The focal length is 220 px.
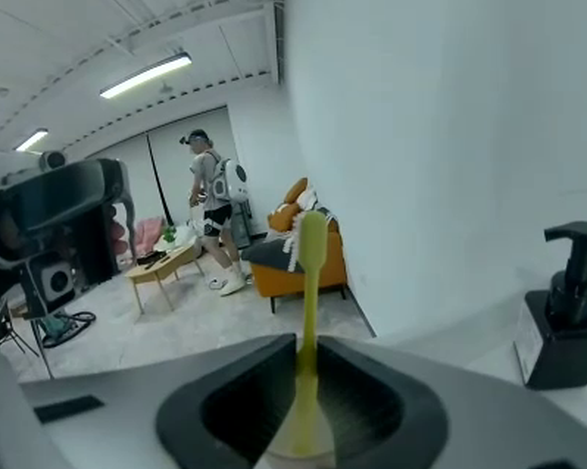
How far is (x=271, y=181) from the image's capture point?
3607mm

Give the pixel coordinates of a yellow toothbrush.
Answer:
(308, 296)

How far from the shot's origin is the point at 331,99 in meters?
0.985

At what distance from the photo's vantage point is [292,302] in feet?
6.135

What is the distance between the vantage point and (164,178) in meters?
3.591

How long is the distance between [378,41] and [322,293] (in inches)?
67.47

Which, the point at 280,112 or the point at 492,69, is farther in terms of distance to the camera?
the point at 280,112

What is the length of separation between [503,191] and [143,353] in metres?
2.309

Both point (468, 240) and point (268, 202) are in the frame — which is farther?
point (268, 202)

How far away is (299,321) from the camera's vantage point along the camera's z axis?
163.7 cm

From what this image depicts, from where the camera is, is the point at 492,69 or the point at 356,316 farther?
the point at 356,316

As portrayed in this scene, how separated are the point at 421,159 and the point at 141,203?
445.0cm

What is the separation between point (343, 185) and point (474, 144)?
946 mm

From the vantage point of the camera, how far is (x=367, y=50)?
498 millimetres

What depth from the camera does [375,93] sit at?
0.538 meters

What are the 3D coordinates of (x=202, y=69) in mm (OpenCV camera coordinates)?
(-1307, -2263, 2547)

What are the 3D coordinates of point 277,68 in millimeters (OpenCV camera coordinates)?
(-268, -2344, 2686)

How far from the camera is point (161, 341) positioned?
5.538 feet
